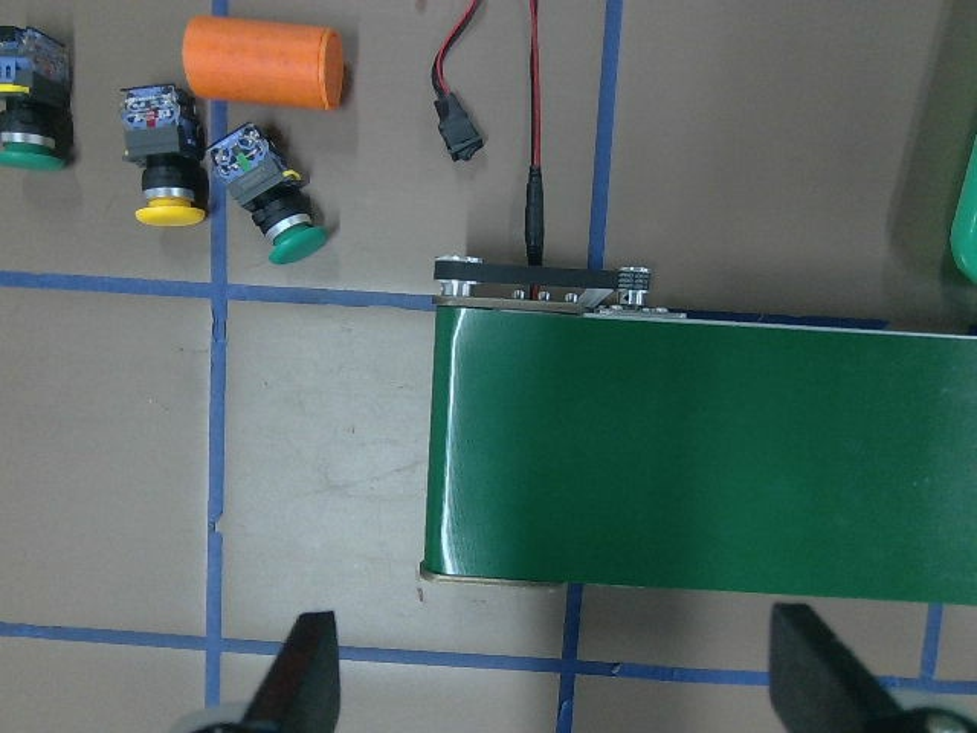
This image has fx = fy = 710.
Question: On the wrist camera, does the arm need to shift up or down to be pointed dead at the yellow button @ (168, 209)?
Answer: Up.

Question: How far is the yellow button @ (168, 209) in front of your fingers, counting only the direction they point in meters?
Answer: 0.270 metres.

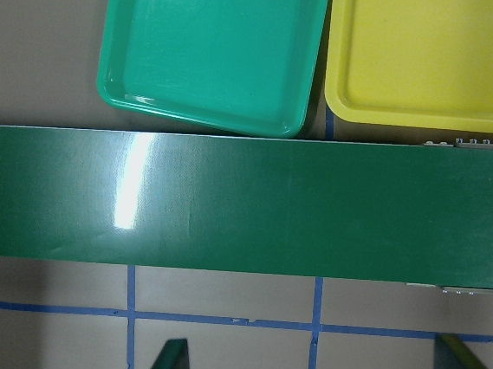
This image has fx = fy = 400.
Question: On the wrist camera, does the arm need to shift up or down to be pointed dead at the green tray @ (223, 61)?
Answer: Up.

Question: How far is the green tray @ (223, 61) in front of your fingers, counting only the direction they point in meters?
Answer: 0.355 metres.

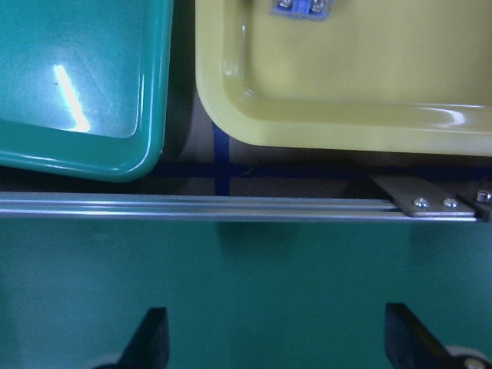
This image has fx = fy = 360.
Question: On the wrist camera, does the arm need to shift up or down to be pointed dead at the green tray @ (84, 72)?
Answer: Up.

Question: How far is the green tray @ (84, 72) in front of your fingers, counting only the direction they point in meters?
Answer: 0.066 metres.

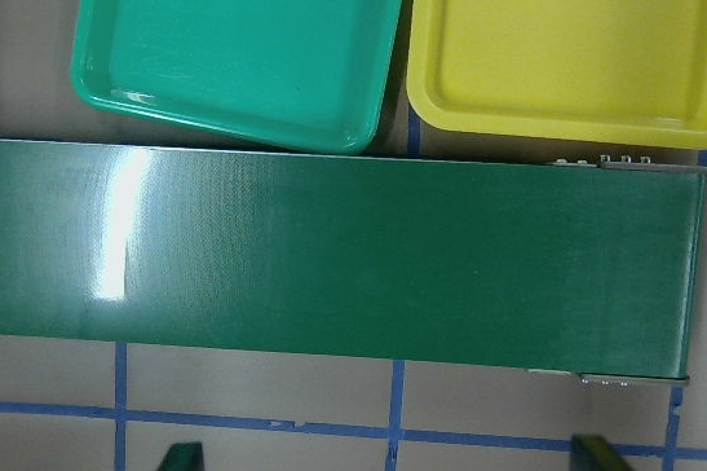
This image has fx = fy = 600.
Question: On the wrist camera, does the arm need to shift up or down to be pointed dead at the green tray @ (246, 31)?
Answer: Up.

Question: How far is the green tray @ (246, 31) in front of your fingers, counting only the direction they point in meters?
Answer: 0.360 metres.

